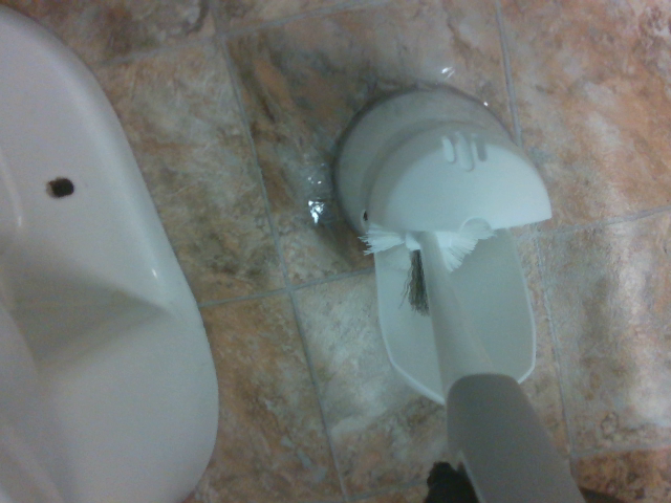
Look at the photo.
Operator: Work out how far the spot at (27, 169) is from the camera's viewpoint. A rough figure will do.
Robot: 0.47 metres
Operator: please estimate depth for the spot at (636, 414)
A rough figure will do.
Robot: 0.52 metres
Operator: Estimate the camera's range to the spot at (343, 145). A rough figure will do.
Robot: 0.47 metres
